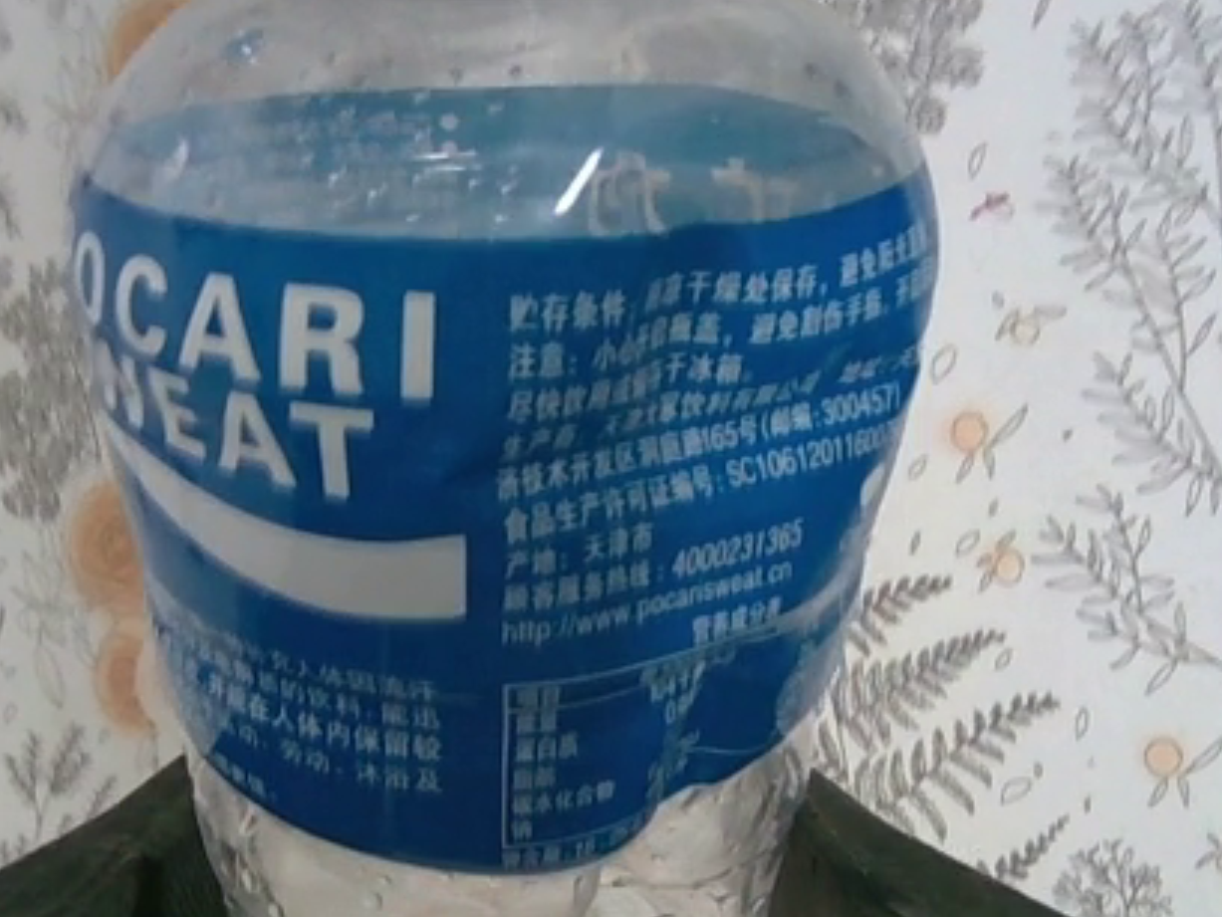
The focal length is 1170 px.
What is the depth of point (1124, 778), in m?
0.277
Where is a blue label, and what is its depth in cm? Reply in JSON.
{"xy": [506, 518], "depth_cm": 6.9}
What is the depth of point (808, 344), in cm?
7.2
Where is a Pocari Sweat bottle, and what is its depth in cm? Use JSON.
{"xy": [506, 225], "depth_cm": 6.2}
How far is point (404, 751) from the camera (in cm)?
8.0
